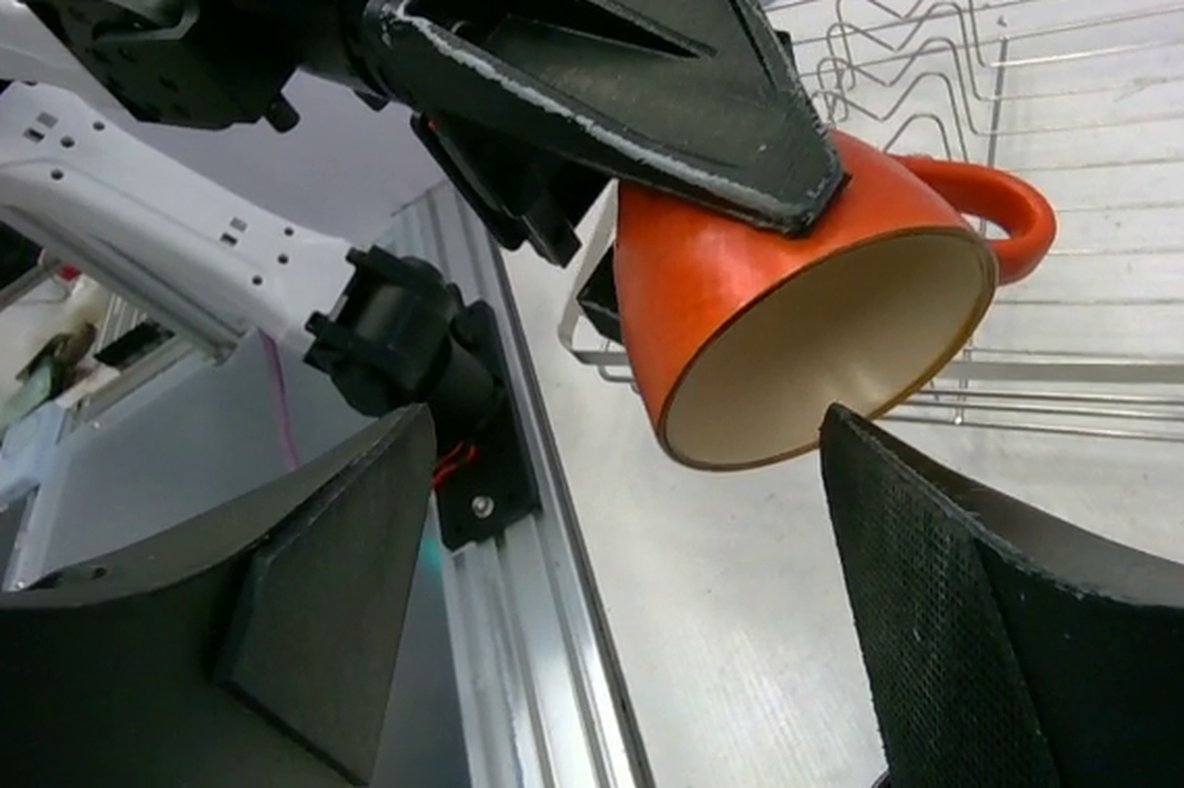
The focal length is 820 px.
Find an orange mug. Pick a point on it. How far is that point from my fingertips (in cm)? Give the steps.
Where the fingertips would meet: pixel (620, 400), depth ≈ 14.9 cm
Orange mug: pixel (752, 329), depth ≈ 12.5 cm
Forward = object depth - fingertip depth = 12.5 - 14.9 = -2.4 cm
Right of the fingertips ≈ 2.0 cm
Down from the fingertips ≈ -1.4 cm
Total distance = sqrt(forward^2 + right^2 + down^2) = sqrt((-2.4)^2 + 2.0^2 + (-1.4)^2) = 3.4 cm
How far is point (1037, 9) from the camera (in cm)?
55.8
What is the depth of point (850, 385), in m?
0.149
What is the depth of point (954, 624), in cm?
8.7
